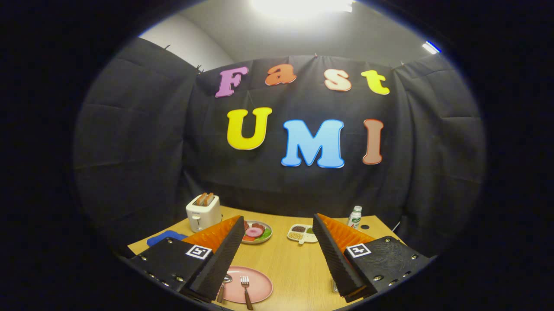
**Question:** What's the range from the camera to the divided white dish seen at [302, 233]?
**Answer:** ~557 mm

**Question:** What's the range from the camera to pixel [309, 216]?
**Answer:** ~740 mm

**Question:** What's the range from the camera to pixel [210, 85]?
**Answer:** ~775 mm

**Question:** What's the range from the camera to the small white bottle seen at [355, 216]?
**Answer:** ~484 mm

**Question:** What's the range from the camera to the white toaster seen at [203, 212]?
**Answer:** ~428 mm

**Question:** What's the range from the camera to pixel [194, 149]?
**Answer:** ~797 mm

